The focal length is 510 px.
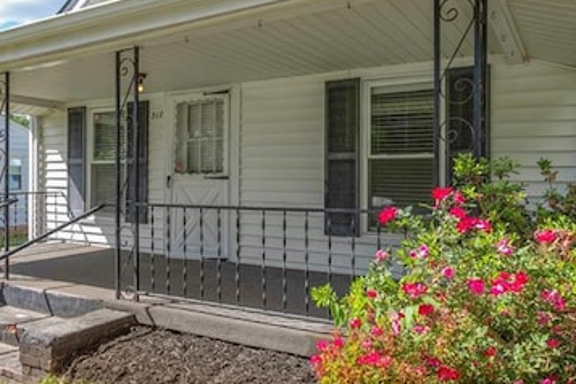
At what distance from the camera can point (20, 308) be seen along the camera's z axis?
5.00 meters

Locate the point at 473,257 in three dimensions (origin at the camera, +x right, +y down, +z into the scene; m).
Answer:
(0.86, 0.29, 2.40)

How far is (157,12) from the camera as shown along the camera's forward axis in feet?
11.6

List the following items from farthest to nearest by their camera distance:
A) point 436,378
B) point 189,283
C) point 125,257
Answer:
point 125,257
point 189,283
point 436,378

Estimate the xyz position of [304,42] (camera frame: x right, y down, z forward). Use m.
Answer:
(0.14, -1.35, 4.45)

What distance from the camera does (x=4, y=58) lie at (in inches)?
184

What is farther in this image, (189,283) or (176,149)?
(176,149)

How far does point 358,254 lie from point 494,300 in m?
3.49

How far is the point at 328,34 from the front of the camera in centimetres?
419

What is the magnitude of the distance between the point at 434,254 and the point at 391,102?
3.22 meters

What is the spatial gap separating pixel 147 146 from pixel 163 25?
373 centimetres

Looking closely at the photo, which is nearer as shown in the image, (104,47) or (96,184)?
(104,47)

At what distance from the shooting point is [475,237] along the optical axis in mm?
2539

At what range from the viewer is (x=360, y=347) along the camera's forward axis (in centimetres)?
216

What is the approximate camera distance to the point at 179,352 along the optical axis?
12.5 feet

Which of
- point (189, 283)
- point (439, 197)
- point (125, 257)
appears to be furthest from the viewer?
point (125, 257)

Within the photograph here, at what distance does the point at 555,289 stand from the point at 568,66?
10.4 ft

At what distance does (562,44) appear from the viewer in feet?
13.2

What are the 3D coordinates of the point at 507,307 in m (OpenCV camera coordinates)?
(0.90, 0.47, 2.16)

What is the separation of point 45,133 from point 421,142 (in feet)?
21.1

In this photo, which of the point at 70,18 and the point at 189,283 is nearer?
the point at 70,18

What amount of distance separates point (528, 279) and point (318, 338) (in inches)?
62.9

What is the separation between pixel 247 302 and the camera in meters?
4.54
